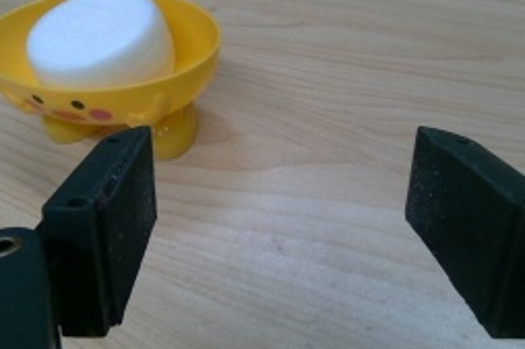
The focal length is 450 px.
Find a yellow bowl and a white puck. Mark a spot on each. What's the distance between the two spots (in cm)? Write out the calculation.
Yellow bowl: pixel (118, 104), depth ≈ 18.8 cm
White puck: pixel (102, 34), depth ≈ 19.8 cm
Offset across the image ≈ 3.4 cm
Depth offset = 19.8 - 18.8 = 1.0 cm
Distance = √(offset across the image² + depth offset²) = √(3.4² + 1.0²) = 3.5 cm
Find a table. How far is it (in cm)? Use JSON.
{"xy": [387, 50], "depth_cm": 26.1}
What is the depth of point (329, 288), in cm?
17.7
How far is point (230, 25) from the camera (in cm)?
29.5
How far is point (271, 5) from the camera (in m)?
0.305
